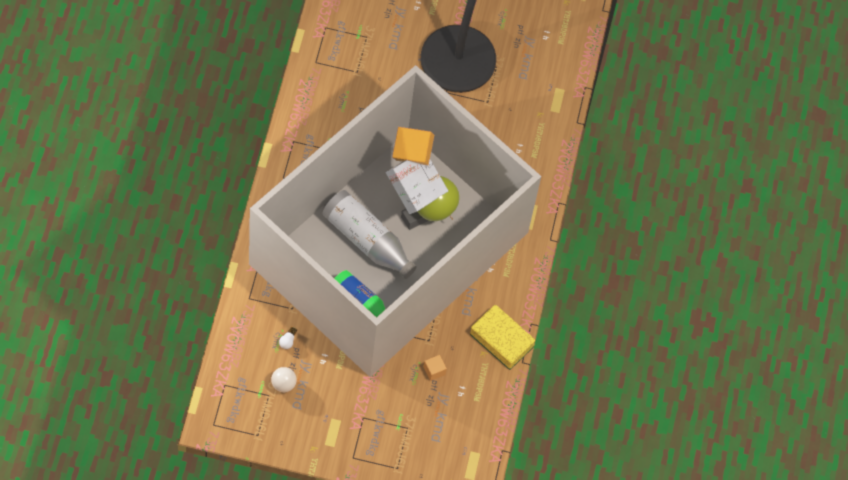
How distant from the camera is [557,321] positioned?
533.5 cm

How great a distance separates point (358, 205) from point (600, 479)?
86.7cm

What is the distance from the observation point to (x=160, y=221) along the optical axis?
537.3cm

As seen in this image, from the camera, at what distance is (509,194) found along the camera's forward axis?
4.67 m

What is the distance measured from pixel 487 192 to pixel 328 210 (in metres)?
0.29

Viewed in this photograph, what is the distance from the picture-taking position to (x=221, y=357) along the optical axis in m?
4.60

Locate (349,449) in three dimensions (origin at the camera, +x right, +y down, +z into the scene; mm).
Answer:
(-127, 357, 4542)

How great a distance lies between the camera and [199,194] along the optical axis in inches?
212.79

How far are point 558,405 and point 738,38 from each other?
3.085 ft

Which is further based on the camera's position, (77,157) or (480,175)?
(77,157)

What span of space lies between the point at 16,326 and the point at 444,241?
1.01 m

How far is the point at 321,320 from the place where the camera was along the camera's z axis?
15.069 feet

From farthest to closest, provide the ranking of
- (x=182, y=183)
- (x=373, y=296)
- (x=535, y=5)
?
(x=182, y=183), (x=535, y=5), (x=373, y=296)

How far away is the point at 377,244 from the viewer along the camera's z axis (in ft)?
15.25

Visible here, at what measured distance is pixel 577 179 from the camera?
17.971 feet

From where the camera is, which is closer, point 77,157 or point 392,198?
point 392,198

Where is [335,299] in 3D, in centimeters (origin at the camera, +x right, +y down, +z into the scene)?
(-14.8, 10.0, 446.9)
